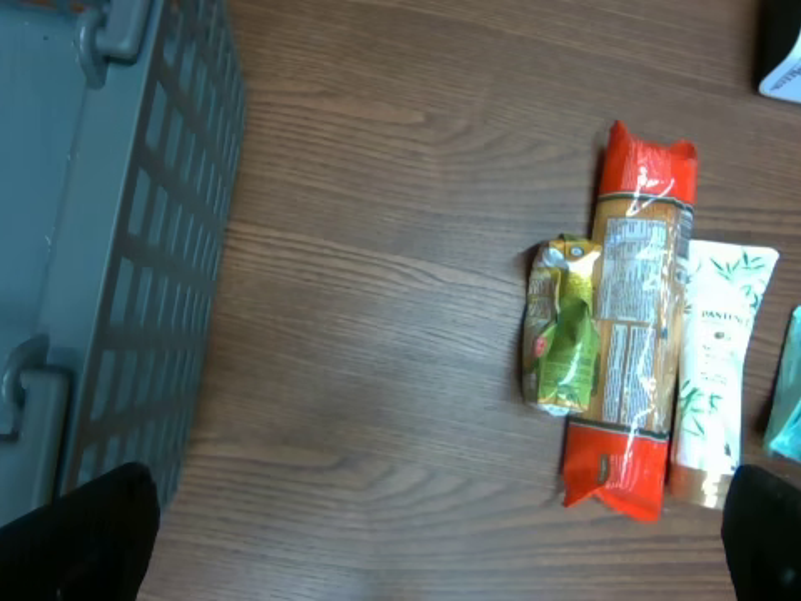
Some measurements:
Distance from the fingertips to the basket at (27,374): 121 millimetres.
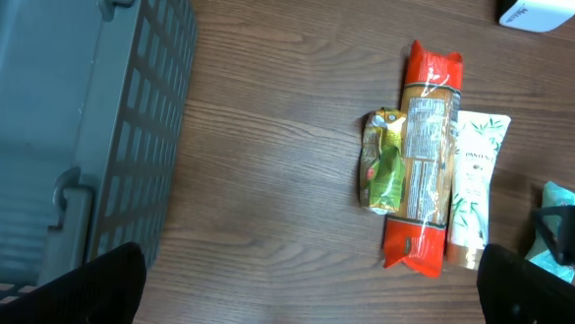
Distance from the fingertips to the basket at (119,120): 143 millimetres.
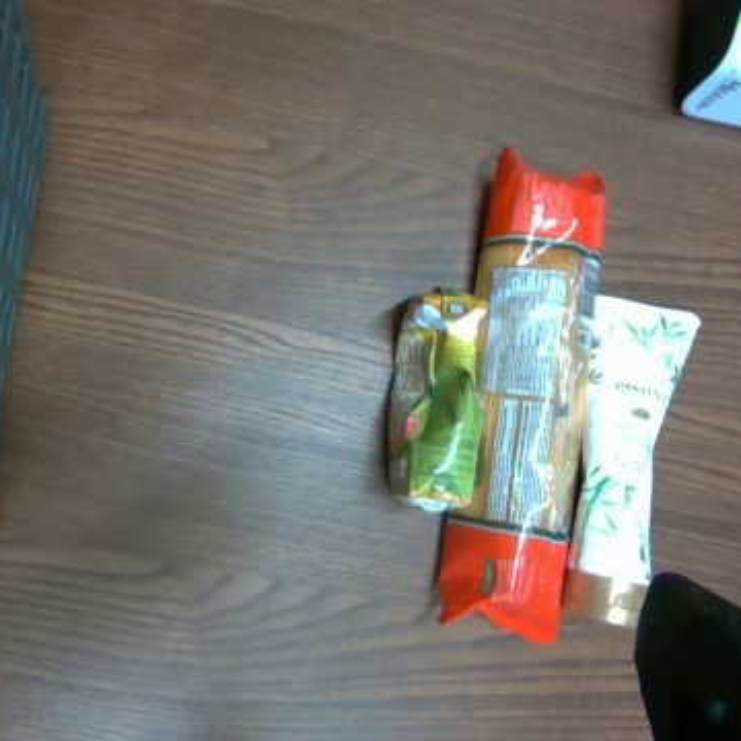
Distance from the fingertips to the orange-red packet at (538,268): 376 millimetres.
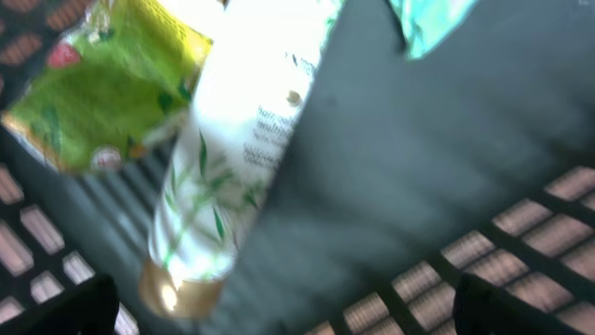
Distance from the fingertips to the white Pantene tube at (270,40): 108 millimetres.
